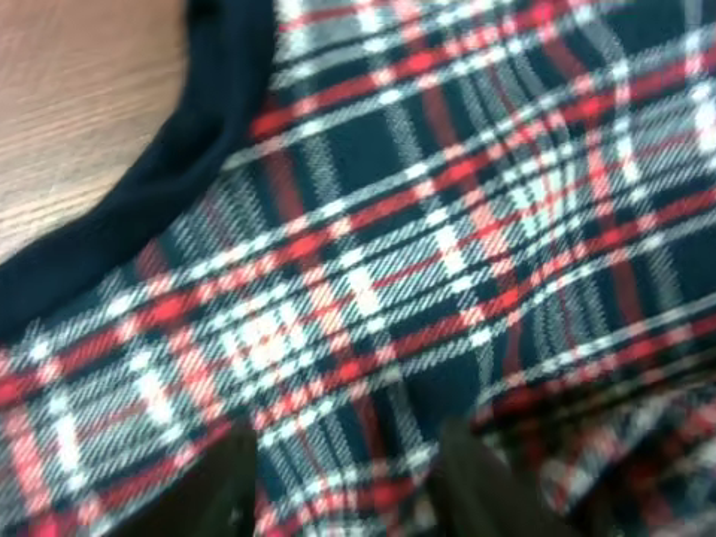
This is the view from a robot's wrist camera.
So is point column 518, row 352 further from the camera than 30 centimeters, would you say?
No.
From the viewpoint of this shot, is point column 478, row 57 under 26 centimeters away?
Yes.
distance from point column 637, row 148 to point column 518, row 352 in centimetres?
7.2 centimeters.
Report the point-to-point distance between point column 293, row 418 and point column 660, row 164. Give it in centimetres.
13.5 centimeters.
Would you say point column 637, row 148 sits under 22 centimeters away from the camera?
Yes.
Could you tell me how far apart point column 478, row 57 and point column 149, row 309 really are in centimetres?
12.4 centimeters.
